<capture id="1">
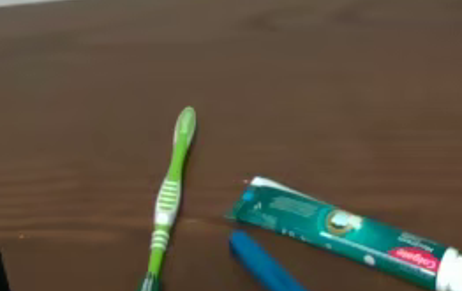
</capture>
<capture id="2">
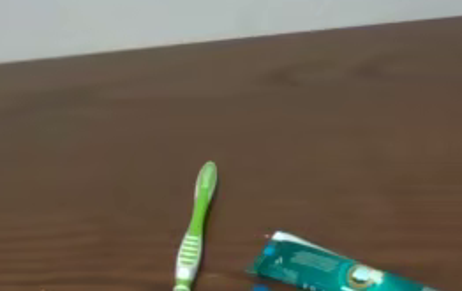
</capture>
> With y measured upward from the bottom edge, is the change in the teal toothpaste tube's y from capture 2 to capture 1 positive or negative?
positive
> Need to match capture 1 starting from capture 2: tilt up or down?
down
